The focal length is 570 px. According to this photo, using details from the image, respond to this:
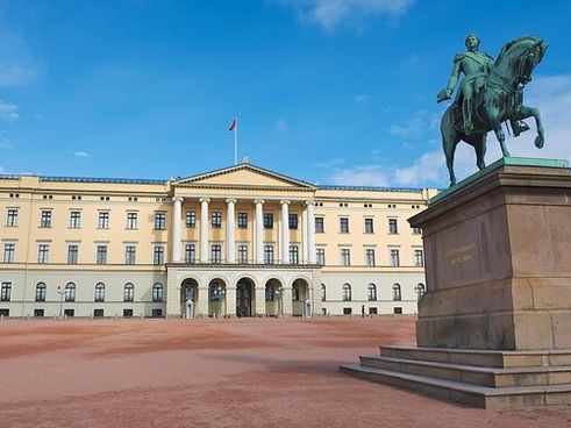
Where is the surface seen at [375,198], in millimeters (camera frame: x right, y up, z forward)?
(10361, 1809, 66082)

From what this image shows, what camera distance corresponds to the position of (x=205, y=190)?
59098 millimetres

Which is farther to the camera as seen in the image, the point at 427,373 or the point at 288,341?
the point at 288,341

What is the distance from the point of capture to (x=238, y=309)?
2388 inches

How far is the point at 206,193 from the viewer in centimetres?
5907

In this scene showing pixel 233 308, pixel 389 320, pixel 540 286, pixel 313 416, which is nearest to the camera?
pixel 313 416

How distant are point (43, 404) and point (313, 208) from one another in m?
54.7

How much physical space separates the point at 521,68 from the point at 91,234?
56.5 metres

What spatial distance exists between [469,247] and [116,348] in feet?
48.6

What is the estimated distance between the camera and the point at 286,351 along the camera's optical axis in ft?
58.9

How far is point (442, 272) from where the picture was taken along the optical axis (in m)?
9.83

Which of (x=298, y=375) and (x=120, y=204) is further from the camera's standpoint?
(x=120, y=204)

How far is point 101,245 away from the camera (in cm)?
5992

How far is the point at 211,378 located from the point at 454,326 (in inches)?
177

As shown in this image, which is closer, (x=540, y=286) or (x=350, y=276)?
(x=540, y=286)

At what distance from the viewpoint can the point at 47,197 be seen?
59.7 meters

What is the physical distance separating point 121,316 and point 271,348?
136 ft

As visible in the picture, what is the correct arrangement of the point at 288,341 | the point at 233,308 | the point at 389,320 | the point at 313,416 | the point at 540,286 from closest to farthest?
the point at 313,416
the point at 540,286
the point at 288,341
the point at 389,320
the point at 233,308

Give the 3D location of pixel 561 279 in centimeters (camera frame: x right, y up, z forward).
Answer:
(380, -91, 786)

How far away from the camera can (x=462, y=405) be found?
21.8 feet

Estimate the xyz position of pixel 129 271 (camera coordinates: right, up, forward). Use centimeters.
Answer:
(-1617, -598, 5944)

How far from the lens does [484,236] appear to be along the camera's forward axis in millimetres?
8581

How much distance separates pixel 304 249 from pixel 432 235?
50.8 meters
